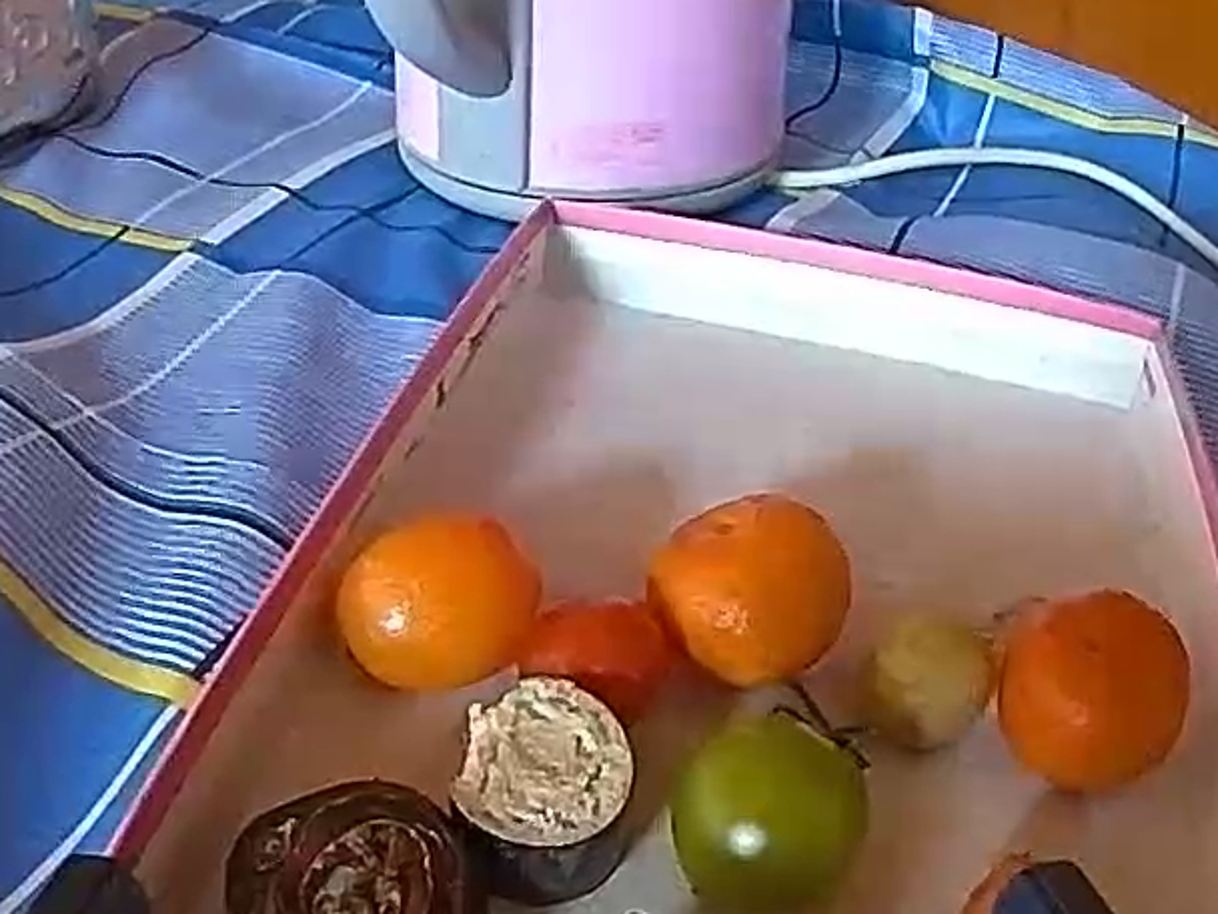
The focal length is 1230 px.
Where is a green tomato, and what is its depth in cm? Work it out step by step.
Pixel: (770, 810)
Endpoints: (702, 901), (827, 730)
Span in the image = √((827 - 702)² + (901 - 730)²) = 212 px
Real span ≈ 3.5 cm
Distance = focal length × real span / span in the image = 1230 × 3.5 / 212 = 20.3 cm
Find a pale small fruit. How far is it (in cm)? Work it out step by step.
Pixel: (930, 680)
Endpoints: (907, 748), (947, 618)
Span in the image = √((947 - 907)² + (748 - 618)²) = 136 px
Real span ≈ 2.6 cm
Distance = focal length × real span / span in the image = 1230 × 2.6 / 136 = 23.5 cm
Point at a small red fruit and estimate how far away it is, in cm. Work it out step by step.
Pixel: (603, 654)
Endpoints: (537, 619), (672, 675)
Span in the image = √((672 - 537)² + (675 - 619)²) = 146 px
Real span ≈ 2.7 cm
Distance = focal length × real span / span in the image = 1230 × 2.7 / 146 = 22.7 cm
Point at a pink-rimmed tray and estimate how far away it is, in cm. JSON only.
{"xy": [878, 421], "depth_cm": 32.5}
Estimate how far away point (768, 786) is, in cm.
19.3
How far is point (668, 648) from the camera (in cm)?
23.1
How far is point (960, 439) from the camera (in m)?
0.320
